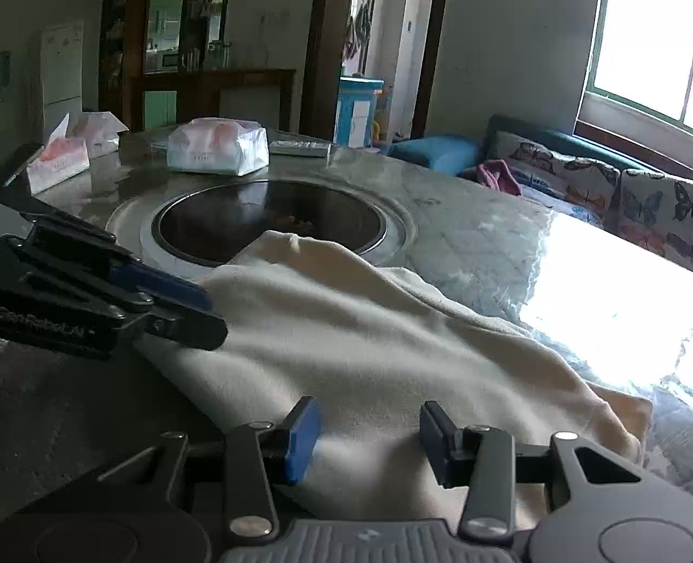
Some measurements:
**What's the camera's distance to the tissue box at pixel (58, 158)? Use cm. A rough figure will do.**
approx. 45 cm

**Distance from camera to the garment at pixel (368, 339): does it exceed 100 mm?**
yes

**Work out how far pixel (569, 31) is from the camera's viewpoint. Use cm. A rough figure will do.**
approx. 146 cm

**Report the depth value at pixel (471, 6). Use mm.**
approx. 1659 mm

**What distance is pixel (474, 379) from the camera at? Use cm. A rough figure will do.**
approx. 19 cm

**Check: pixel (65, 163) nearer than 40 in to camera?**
yes

